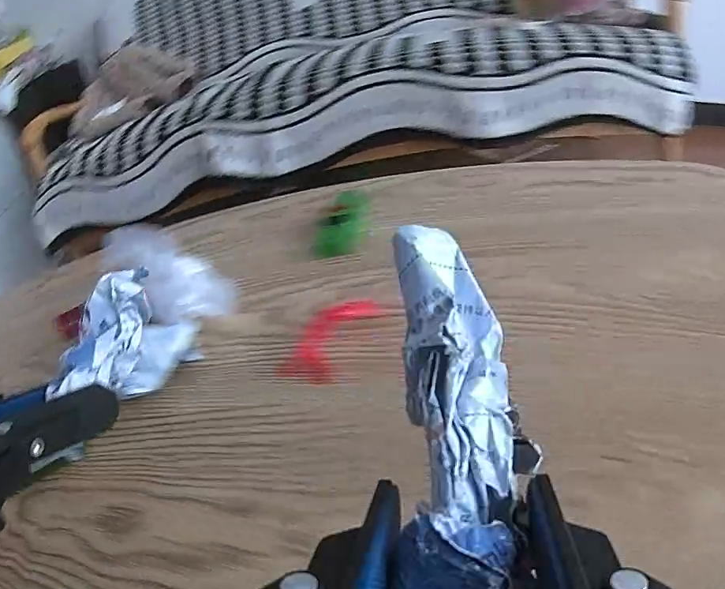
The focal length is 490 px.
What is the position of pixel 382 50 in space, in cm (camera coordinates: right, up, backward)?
(1.8, 53.5, -96.6)

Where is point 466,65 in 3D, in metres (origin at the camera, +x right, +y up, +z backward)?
(0.182, 0.462, -0.877)

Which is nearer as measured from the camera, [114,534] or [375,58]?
[114,534]

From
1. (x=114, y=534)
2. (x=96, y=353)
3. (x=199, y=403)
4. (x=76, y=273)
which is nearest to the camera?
(x=96, y=353)

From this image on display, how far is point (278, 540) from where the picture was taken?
224 millimetres

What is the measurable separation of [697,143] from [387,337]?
172.6cm

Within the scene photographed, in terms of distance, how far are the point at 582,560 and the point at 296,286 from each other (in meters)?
0.340

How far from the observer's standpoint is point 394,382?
0.287 m

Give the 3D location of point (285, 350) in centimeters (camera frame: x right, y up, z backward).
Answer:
(-5.5, -3.8, -33.6)

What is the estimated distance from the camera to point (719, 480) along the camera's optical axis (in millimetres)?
177

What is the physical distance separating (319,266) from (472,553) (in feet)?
1.102

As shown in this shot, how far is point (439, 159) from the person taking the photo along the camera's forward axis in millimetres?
1083

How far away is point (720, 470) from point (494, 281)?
0.199 m

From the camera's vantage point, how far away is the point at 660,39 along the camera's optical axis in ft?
2.625

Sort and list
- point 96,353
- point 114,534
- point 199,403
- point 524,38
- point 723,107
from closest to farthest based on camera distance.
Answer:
1. point 96,353
2. point 114,534
3. point 199,403
4. point 524,38
5. point 723,107

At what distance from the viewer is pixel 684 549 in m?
0.159

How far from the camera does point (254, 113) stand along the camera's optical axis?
3.195 feet

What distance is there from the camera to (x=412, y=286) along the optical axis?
0.414 ft

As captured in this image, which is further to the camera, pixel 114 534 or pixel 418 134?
pixel 418 134

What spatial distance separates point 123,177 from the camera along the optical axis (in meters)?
1.054

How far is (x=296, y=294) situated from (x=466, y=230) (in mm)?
148

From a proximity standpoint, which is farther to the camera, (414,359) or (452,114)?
(452,114)

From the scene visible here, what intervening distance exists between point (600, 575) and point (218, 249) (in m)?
0.470
